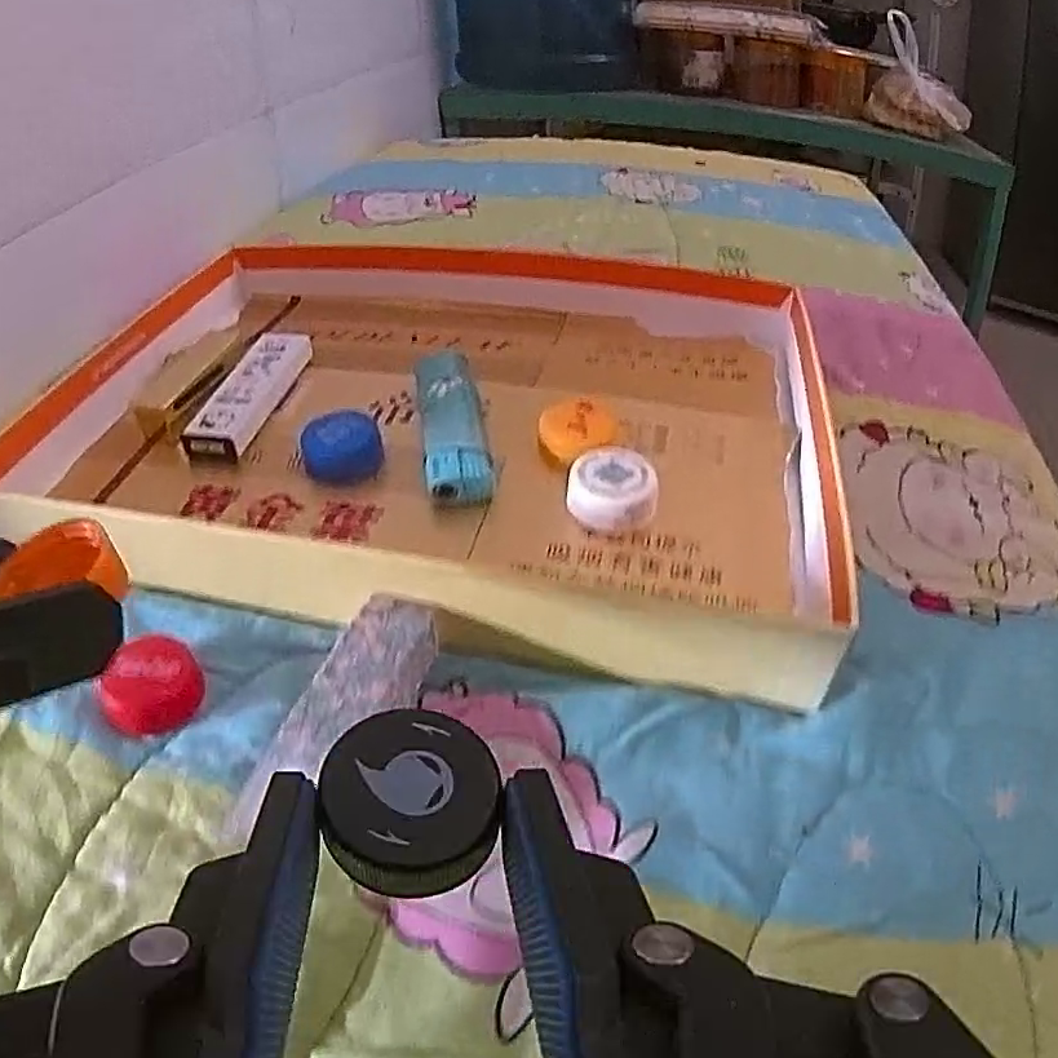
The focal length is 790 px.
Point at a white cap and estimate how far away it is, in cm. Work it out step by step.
Location: (612, 487)
Endpoints: (566, 490), (658, 490)
Apparent size = 658 - 566 = 92 px
True size ≈ 3.0 cm
Depth = focal length × true size / apparent size = 790 × 3.0 / 92 = 25.8 cm
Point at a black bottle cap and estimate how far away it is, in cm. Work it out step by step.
Location: (411, 791)
Endpoints: (409, 709), (409, 897)
Apparent size = 897 - 709 = 188 px
True size ≈ 3.1 cm
Depth = focal length × true size / apparent size = 790 × 3.1 / 188 = 13.0 cm
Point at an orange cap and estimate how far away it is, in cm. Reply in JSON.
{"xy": [74, 552], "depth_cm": 15.5}
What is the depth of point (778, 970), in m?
0.148
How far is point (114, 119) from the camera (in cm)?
39.9
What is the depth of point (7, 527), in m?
0.260
